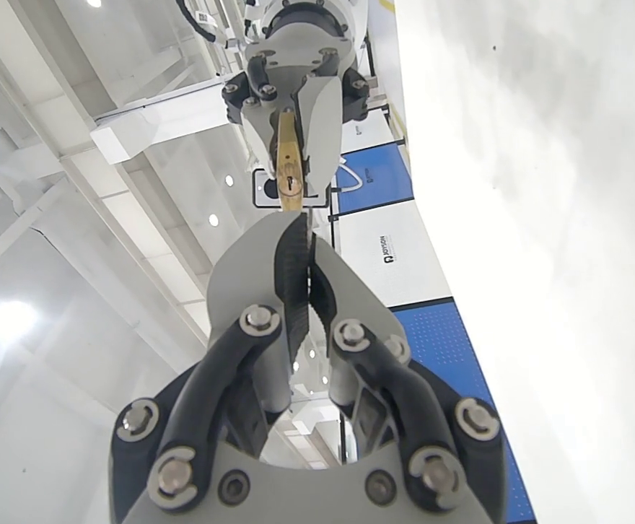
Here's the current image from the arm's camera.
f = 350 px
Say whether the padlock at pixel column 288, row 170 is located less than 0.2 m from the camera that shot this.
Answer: yep
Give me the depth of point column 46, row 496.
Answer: Around 2.82 m.
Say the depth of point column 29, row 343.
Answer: Somewhere near 2.87 m.
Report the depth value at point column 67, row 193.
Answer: 3.36 m, roughly.
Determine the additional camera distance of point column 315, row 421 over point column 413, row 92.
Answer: Depth difference is 4.35 m.
